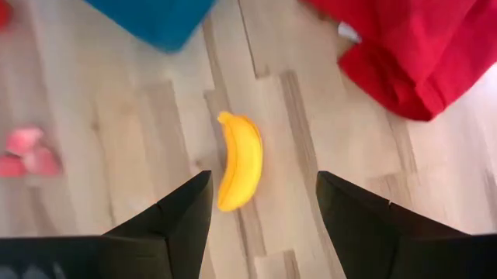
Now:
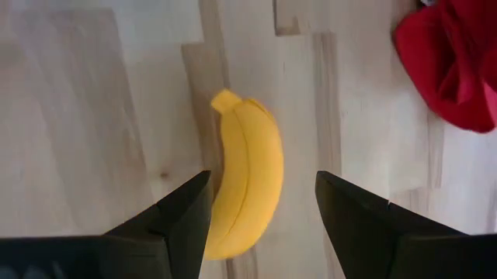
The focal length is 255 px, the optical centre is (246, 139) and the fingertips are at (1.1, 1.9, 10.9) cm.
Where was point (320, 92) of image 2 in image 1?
[290, 108]
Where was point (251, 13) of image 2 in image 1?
[240, 69]
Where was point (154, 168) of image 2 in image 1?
[192, 159]
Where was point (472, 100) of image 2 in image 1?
[411, 99]
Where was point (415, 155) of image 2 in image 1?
[383, 146]
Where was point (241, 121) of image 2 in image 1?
[232, 128]
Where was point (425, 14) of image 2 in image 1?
[359, 49]
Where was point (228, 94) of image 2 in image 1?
[226, 113]
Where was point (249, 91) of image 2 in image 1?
[243, 113]
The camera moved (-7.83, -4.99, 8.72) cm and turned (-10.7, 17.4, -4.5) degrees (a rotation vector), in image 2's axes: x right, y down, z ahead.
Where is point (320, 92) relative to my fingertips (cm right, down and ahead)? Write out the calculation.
Same point in image 1: (290, 108)
Lens distortion: small
Without the rotation = (290, 108) rotated by (10.7, -17.4, 4.5) degrees = (216, 59)
Parallax in x = 216 - 320 = -104 px
Pixels from centre = 216 - 246 = -30 px
Depth = (focal length · move right - pixels from centre · move ahead) / parallax = (255 · (-7.83) - (-30) · 8.72) / (-104) = (-1996.65 - (-261.6)) / (-104) = -1735.05 / (-104) = 16.7 cm
Right of the camera = (x - centre x) · depth / focal length = (320 - 246) · 16.7 / 255 = 4.8 cm
Down from the camera = (y - centre y) · depth / focal length = (92 - 139) · 16.7 / 255 = -3.1 cm
Offset = (right, down, depth) - fingertips = (4.8, -3.1, 16.7) - (1.1, 1.9, 10.9) = (3.7, -5.0, 5.8) cm
Between the fingers? no
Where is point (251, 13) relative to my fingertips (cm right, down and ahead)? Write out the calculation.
Same point in image 1: (240, 69)
Lens distortion: small
Without the rotation = (240, 69) rotated by (10.7, -17.4, 4.5) degrees = (164, 5)
Parallax in x = 164 - 251 = -87 px
Pixels from centre = 164 - 246 = -82 px
Depth = (focal length · move right - pixels from centre · move ahead) / parallax = (255 · (-7.83) - (-82) · 8.72) / (-87) = (-1996.65 - (-715.04)) / (-87) = -1281.61 / (-87) = 14.7 cm
Right of the camera = (x - centre x) · depth / focal length = (251 - 246) · 14.7 / 255 = 0.3 cm
Down from the camera = (y - centre y) · depth / focal length = (13 - 139) · 14.7 / 255 = -7.3 cm
Offset = (right, down, depth) - fingertips = (0.3, -7.3, 14.7) - (1.1, 1.9, 10.9) = (-0.8, -9.2, 3.8) cm
Between the fingers? no
